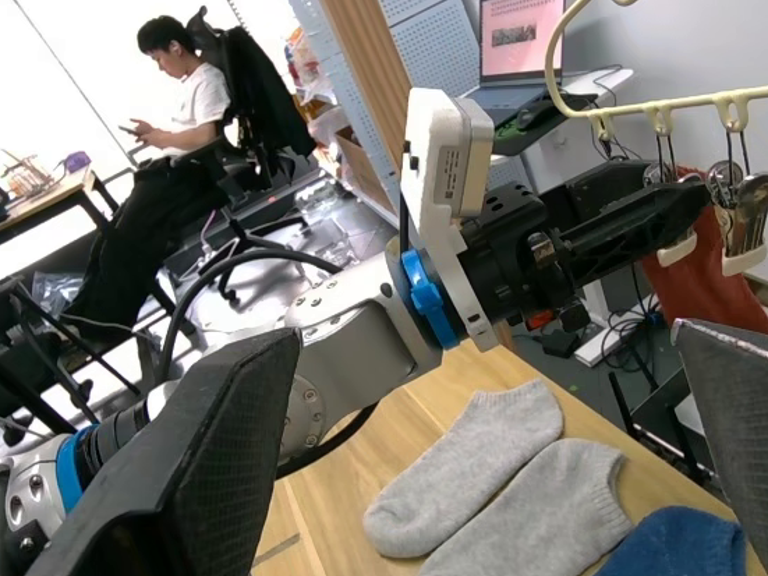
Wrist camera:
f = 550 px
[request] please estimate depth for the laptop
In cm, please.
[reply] 135.0 cm
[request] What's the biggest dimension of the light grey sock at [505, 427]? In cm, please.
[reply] 18.4 cm
